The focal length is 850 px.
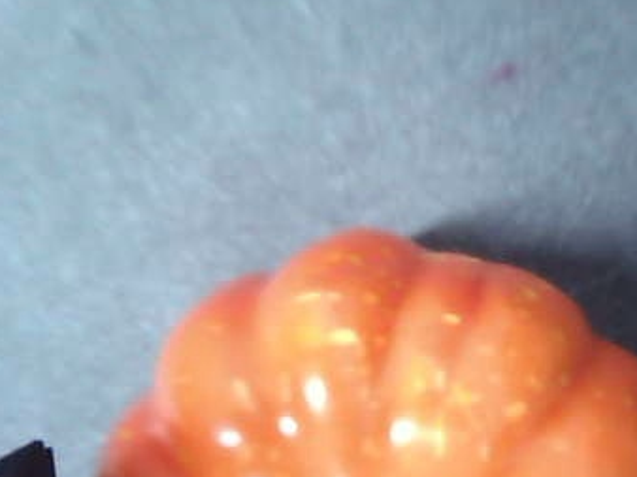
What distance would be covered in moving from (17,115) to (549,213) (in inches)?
4.01

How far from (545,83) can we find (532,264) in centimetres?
3.2

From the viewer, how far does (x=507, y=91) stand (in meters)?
0.149

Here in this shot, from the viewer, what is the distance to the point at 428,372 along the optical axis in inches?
3.81

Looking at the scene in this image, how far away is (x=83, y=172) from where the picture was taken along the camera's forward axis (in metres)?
0.165

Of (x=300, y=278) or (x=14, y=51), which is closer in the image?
(x=300, y=278)

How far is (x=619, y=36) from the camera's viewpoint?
14.5cm

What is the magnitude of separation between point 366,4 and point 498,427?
0.289ft

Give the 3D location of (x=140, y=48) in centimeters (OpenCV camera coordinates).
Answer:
(-3.3, -3.6, 16.3)

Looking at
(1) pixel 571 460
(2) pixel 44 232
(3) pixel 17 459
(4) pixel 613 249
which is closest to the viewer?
(1) pixel 571 460

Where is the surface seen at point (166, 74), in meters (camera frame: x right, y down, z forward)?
(-0.028, -0.031, 0.162)

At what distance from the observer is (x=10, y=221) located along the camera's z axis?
16.7cm

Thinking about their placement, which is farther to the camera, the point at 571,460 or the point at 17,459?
the point at 17,459

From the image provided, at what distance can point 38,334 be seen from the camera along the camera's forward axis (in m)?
0.166

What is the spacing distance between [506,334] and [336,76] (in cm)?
7.1

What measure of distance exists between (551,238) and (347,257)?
0.175 feet

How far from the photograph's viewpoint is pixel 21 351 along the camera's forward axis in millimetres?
166

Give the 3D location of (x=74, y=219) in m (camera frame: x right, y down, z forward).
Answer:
(-0.046, -0.004, 0.165)

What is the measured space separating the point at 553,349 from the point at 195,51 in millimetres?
93

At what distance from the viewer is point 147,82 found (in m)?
0.162

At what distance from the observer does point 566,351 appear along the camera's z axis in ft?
0.330

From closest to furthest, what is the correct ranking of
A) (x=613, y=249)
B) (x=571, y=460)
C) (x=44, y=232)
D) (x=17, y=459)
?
(x=571, y=460) → (x=17, y=459) → (x=613, y=249) → (x=44, y=232)

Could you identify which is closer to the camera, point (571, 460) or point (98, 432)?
point (571, 460)
